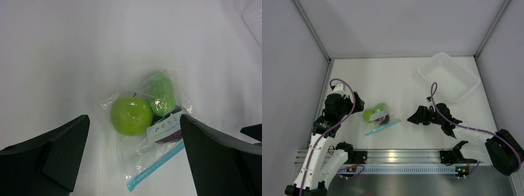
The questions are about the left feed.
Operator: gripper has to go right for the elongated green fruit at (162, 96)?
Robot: Yes.
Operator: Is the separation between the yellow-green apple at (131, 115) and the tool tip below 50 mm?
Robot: No.
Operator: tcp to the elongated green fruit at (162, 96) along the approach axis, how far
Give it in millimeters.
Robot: 110 mm.
